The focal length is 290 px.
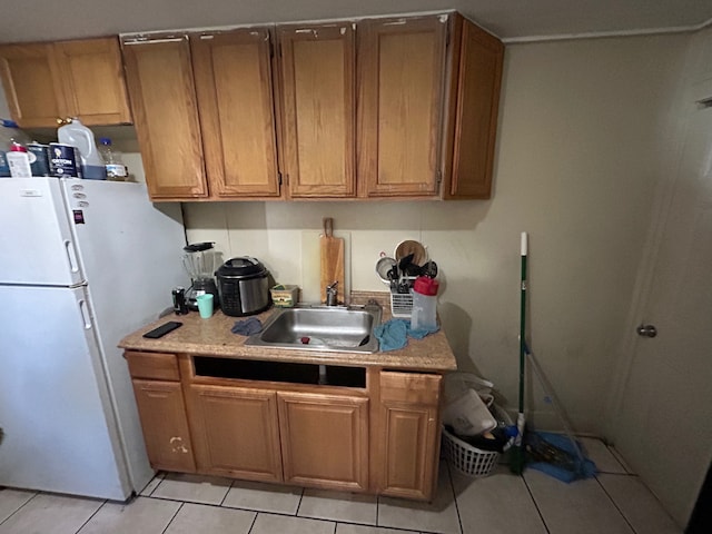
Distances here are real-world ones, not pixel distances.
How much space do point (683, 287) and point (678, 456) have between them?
79cm

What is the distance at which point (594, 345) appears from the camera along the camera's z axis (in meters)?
1.73

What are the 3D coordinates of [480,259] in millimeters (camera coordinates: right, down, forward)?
(728, -42, 1704)

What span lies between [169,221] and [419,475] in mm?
1892

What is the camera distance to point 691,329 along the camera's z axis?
1.31 meters

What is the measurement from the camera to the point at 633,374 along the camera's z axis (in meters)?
1.64

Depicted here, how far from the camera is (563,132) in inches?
59.0

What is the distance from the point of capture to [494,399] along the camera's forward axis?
183 centimetres

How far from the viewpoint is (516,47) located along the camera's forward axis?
143cm

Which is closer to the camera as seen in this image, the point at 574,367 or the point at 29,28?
the point at 29,28

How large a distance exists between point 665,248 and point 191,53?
8.12 ft

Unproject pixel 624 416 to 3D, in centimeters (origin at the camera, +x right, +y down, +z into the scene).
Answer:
(156, 87, 169)

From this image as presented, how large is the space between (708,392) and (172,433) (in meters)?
2.43

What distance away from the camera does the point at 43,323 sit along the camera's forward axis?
1251 millimetres

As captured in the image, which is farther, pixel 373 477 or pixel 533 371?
pixel 533 371

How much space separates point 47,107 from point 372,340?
78.4 inches

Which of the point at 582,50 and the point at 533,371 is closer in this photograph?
the point at 582,50

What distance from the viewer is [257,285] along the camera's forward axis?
5.41 feet

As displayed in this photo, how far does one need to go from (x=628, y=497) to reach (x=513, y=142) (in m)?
1.91

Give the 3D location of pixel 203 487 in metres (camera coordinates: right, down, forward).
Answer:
(-0.81, 1.17, 1.54)

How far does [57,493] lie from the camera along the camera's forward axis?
4.94ft
